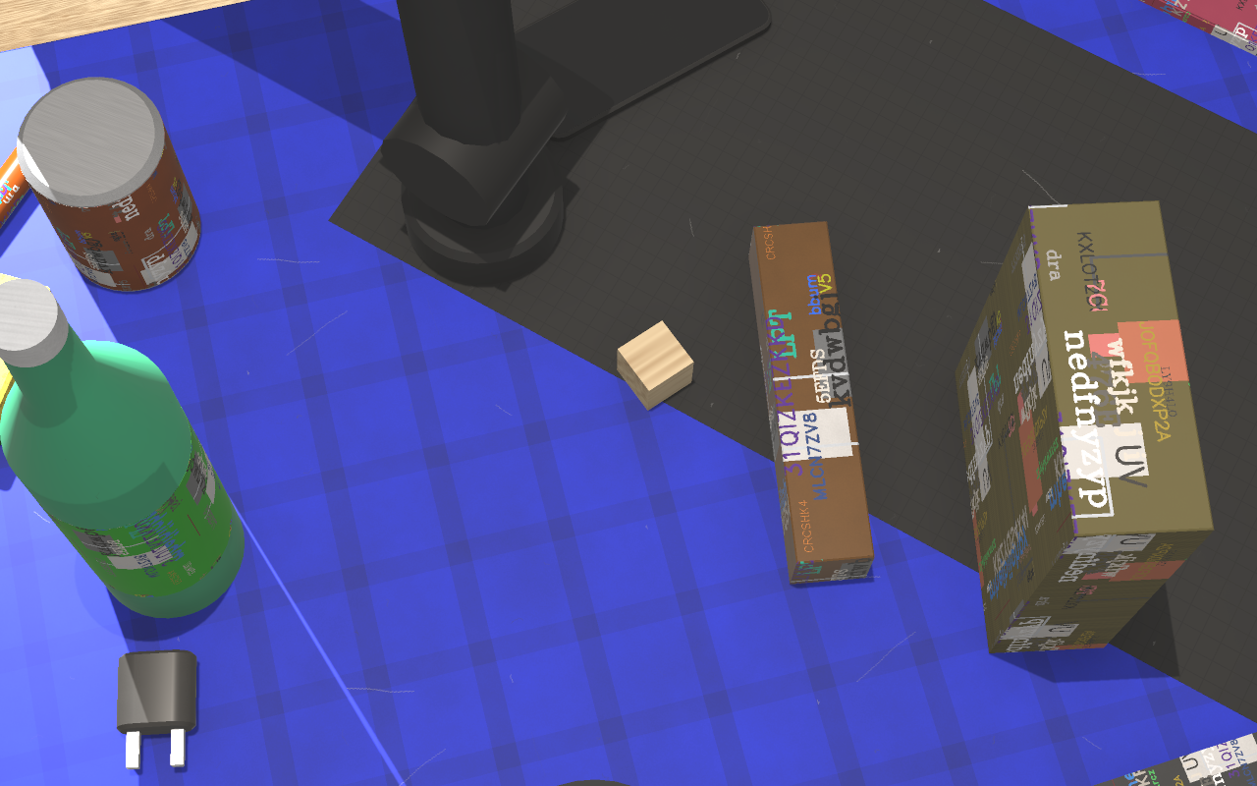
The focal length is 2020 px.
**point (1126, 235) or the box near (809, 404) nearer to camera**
point (1126, 235)

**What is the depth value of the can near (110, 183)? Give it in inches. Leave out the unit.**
39.7

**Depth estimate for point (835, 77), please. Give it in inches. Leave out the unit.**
45.7

